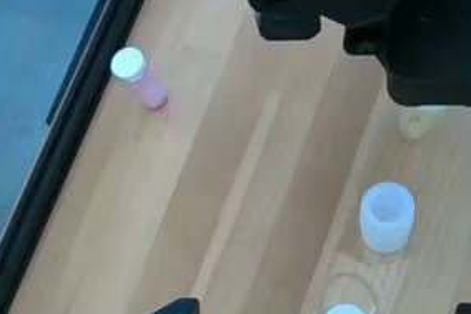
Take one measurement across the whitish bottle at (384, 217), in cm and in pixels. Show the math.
Actual size ~ 3.1 cm
Edges: (360, 217), (413, 217)
Size in the image = 413 - 360 = 53 px
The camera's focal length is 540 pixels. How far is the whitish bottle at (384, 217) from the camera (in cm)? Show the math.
Depth = focal length * actual size / size in the image = 540 * 3.1 / 53 = 31.6 cm
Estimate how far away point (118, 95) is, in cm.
48.6
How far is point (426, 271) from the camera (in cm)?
36.7
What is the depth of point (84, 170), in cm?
47.4
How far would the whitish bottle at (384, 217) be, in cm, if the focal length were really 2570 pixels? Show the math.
Depth = focal length * actual size / size in the image = 2570 * 3.1 / 53 = 150.3 cm
